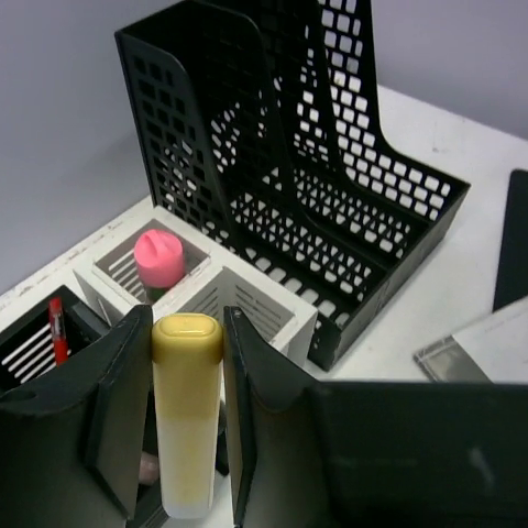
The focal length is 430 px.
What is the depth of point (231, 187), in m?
0.548
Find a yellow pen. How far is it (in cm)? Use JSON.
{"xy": [184, 440], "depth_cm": 15.3}
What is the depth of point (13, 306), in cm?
52.1
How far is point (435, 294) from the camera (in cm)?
48.2
